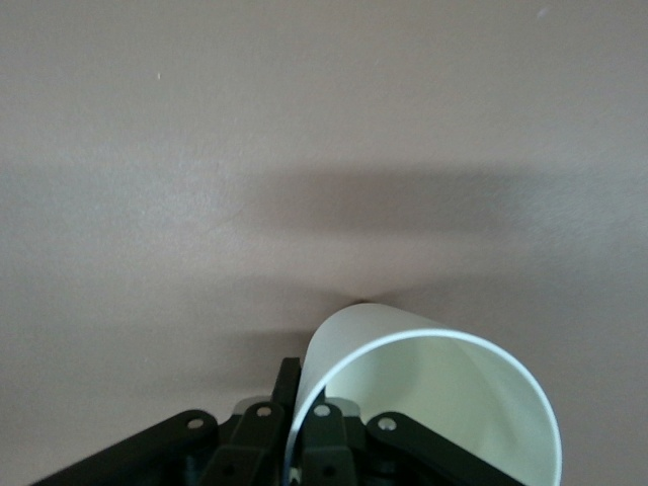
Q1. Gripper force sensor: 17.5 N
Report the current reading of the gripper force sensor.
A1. The gripper force sensor reads 17.5 N.

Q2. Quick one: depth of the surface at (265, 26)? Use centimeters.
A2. Approximately 17.2 cm.

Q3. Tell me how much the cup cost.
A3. I can't tell what the cup cost from the photo.

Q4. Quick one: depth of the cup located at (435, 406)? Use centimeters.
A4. Approximately 17.9 cm.

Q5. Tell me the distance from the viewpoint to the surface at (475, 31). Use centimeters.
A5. About 17.4 cm.

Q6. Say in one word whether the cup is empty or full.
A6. Empty

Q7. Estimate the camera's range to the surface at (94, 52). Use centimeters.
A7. Approximately 17.1 cm.

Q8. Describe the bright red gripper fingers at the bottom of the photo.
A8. The gripper fingers at the bottom are black, not bright red, and have round silvery screws or pins in them.

